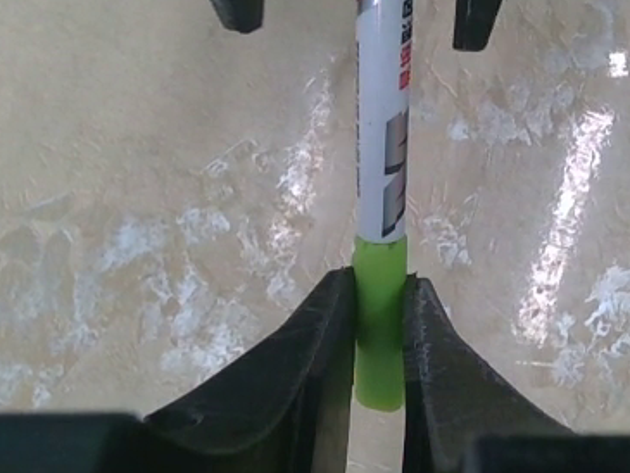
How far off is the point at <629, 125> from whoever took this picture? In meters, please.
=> The point at <629, 125> sits about 0.265 m away.
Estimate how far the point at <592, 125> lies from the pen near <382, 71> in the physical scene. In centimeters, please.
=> ~18.1 cm
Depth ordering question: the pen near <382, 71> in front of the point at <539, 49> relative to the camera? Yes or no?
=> Yes
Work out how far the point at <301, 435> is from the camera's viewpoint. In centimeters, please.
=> It's roughly 9.2 cm from the lens.
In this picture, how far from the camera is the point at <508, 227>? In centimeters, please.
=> It's about 27.1 cm away.
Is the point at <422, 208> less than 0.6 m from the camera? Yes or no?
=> Yes
